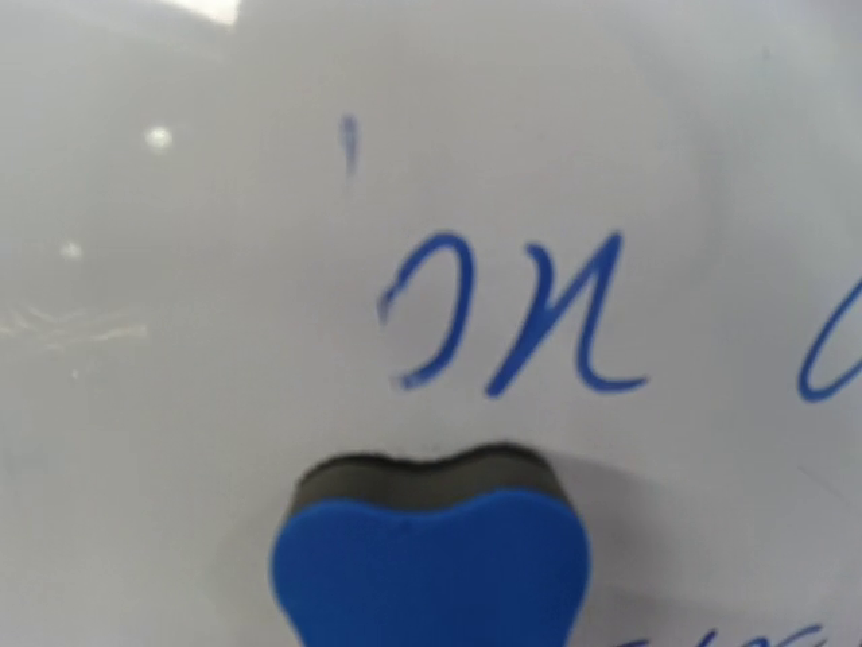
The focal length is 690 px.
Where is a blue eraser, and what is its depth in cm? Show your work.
Location: (459, 551)
Endpoints: (275, 545), (587, 545)
Apparent span = 587 - 275 = 312 px
Real span ~ 3.9 cm
Distance from the camera = focal length * real span / apparent span = 690 * 3.9 / 312 = 8.6 cm
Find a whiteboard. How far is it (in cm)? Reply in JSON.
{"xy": [310, 229], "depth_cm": 8.7}
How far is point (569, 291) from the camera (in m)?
0.093
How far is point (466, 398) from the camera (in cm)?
9.6
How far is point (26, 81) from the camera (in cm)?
7.6
